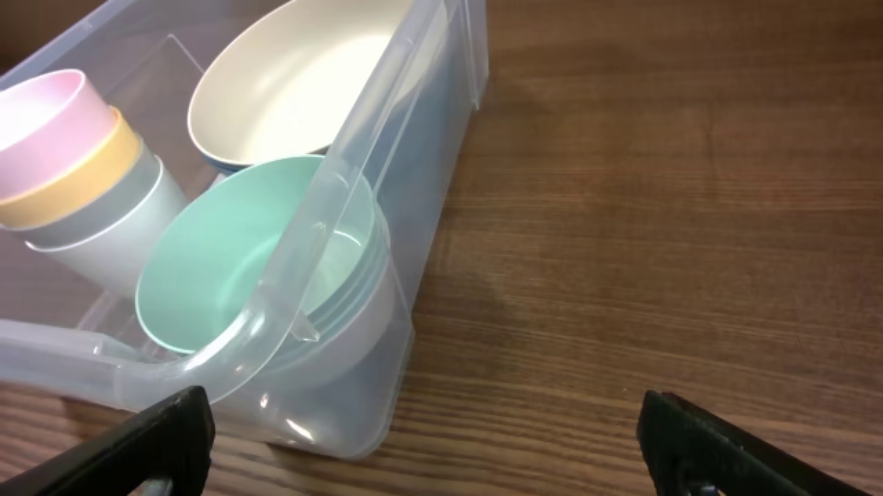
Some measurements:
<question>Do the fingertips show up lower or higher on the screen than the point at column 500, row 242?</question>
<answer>lower</answer>
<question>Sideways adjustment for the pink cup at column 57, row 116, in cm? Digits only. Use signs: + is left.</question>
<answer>16.4</answer>
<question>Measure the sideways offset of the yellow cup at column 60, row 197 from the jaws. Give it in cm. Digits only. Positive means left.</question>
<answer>17.0</answer>
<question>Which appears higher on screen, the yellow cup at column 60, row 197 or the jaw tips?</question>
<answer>the yellow cup at column 60, row 197</answer>
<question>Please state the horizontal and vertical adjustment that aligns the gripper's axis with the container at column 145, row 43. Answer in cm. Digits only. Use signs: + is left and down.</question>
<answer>[23.0, -7.2]</answer>
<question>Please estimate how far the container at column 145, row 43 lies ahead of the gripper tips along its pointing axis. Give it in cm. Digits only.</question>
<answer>30.7</answer>
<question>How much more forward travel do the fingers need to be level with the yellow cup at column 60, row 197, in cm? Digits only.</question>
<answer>11.7</answer>
